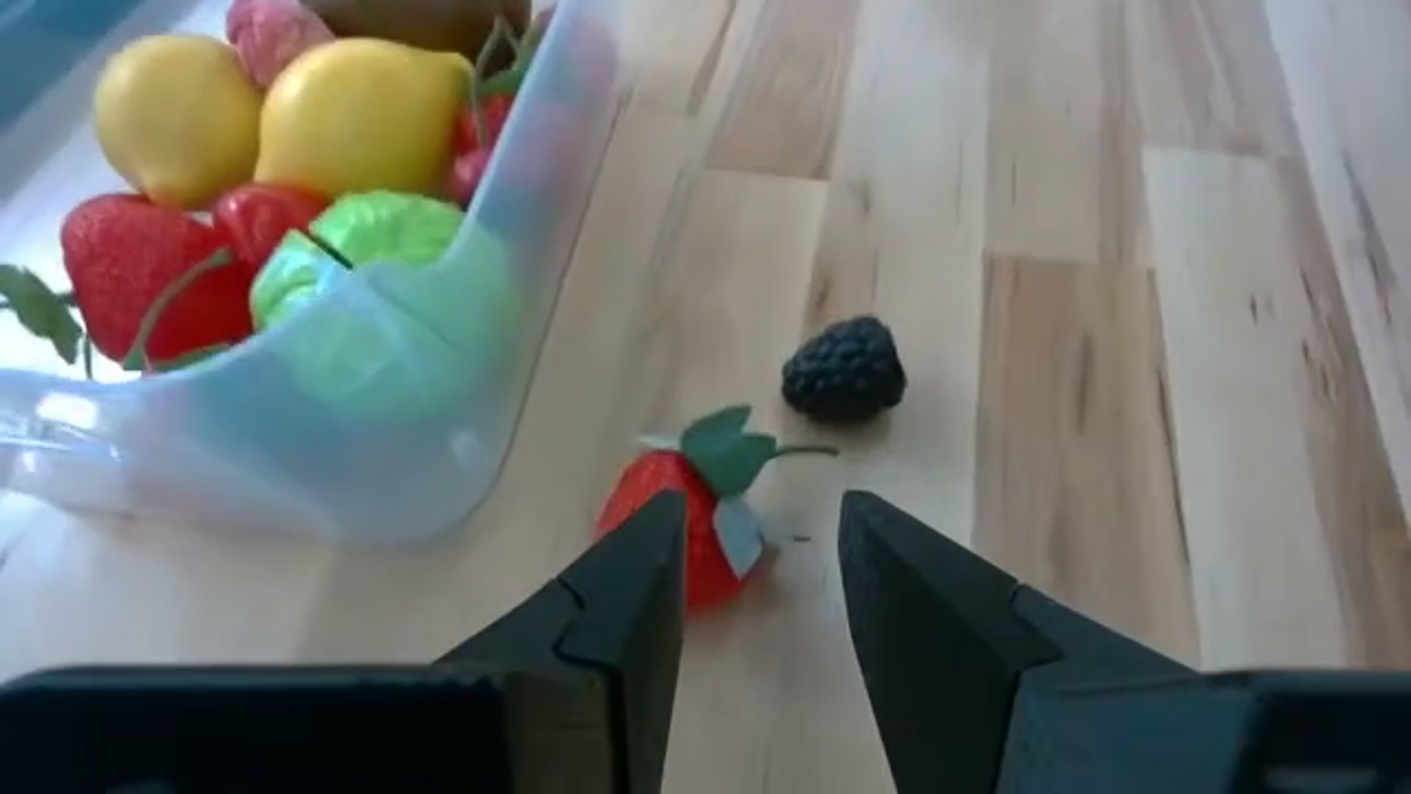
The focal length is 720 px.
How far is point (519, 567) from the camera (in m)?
0.151
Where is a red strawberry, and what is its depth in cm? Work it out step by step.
Position in the image: (708, 466)
Edges: (647, 453), (757, 527)
Apparent size = √((757 − 647)² + (527 − 453)²) = 133 px
Actual size ≈ 2.5 cm
Distance from the camera = focal length × actual size ÷ apparent size = 720 × 2.5 ÷ 133 = 13.5 cm
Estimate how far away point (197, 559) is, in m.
0.156
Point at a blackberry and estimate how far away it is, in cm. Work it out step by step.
Position in the image: (845, 376)
Edges: (783, 396), (897, 355)
Apparent size = √((897 − 783)² + (396 − 355)²) = 121 px
Actual size ≈ 2.6 cm
Distance from the camera = focal length × actual size ÷ apparent size = 720 × 2.6 ÷ 121 = 15.5 cm
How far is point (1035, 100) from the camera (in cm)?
22.0
